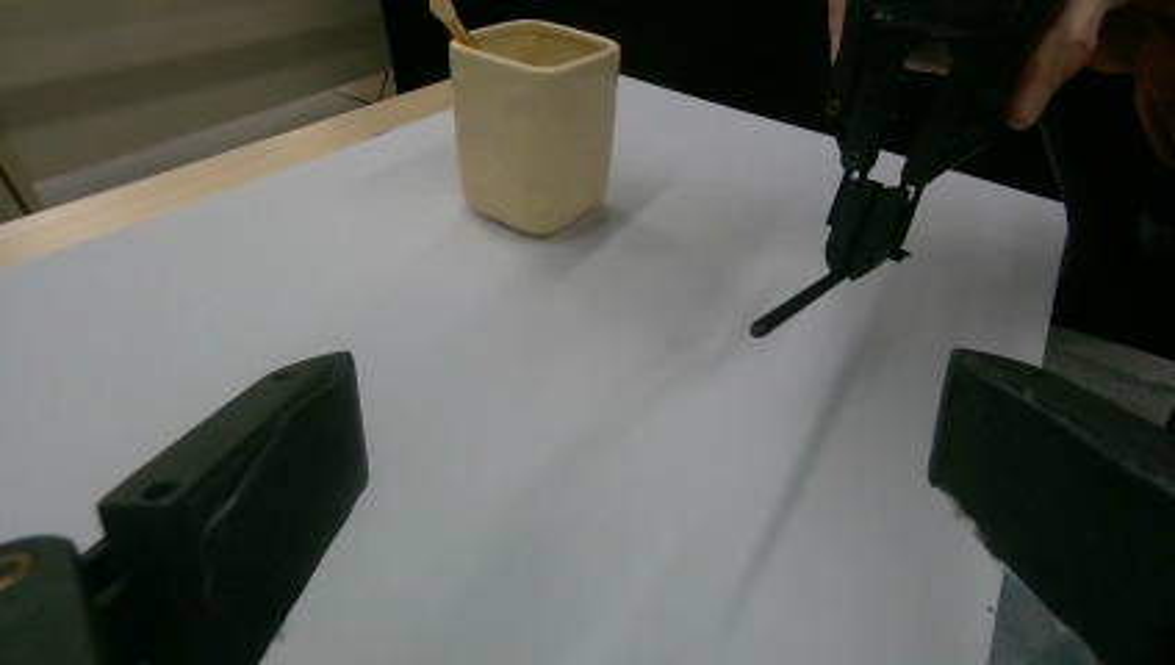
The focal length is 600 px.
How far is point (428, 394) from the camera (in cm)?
28.7
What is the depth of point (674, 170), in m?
0.485
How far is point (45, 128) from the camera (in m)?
1.160
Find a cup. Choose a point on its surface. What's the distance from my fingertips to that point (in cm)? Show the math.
Where the fingertips would meet: at (638, 372), depth: about 11.4 cm
Cup: at (536, 78), depth: about 32.3 cm
Ahead = object depth - fingertip depth = 32.3 - 11.4 = 20.9 cm
Right of the fingertips: about -3.7 cm
Down from the fingertips: about -14.4 cm
Distance = sqrt(ahead^2 + right^2 + down^2) = sqrt(20.9^2 + (-3.7)^2 + (-14.4)^2) = 25.6 cm
